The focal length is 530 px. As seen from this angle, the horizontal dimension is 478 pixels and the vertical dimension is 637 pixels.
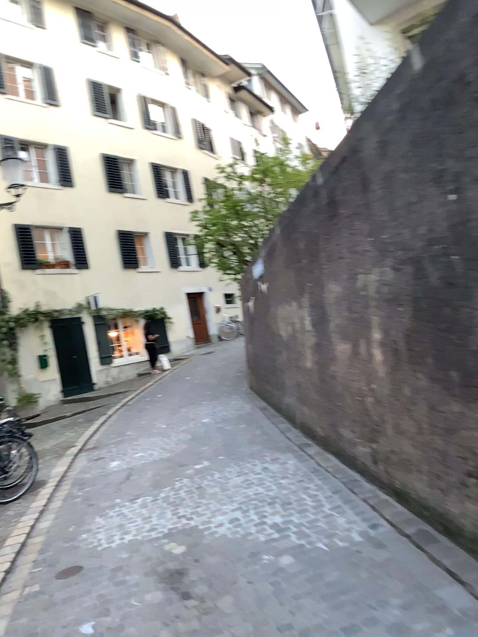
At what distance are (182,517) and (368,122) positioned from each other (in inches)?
126

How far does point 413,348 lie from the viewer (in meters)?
3.19

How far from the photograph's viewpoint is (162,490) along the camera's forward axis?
489cm

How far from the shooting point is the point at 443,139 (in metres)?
2.67

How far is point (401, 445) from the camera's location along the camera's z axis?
3436 millimetres

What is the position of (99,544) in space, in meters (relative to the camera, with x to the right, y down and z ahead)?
(-1.01, 1.70, 3.87)

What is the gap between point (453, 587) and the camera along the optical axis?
2.52 metres

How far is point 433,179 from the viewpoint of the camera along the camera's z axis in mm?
2795

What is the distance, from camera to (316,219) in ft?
16.3

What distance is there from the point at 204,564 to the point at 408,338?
1861 mm

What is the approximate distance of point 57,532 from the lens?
4.34 m

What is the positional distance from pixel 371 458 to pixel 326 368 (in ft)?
3.56

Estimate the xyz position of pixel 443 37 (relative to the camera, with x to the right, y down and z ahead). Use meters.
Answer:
(1.01, -1.34, 2.60)

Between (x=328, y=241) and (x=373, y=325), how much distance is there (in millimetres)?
1118

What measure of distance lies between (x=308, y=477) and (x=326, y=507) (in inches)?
28.8

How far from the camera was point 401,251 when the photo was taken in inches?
128

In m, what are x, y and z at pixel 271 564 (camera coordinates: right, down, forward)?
(0.19, 1.46, 3.06)

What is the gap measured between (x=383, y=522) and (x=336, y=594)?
31.9 inches
